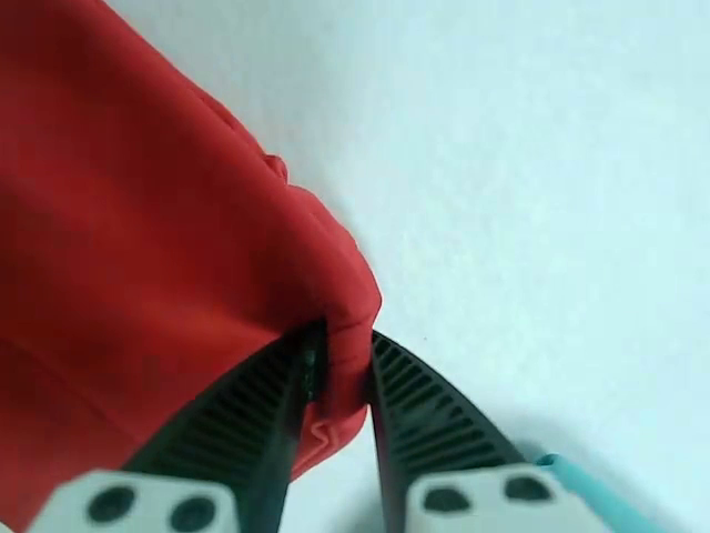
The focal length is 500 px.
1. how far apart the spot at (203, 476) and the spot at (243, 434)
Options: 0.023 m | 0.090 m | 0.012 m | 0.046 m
0.012 m
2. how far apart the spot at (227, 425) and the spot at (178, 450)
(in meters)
0.010 m
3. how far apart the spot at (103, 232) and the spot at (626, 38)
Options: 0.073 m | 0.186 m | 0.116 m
0.186 m
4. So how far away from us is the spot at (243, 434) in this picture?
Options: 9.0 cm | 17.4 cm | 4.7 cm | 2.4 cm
9.0 cm
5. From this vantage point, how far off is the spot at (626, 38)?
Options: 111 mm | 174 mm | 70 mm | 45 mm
174 mm
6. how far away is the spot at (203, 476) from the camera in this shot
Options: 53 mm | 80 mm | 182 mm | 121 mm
80 mm
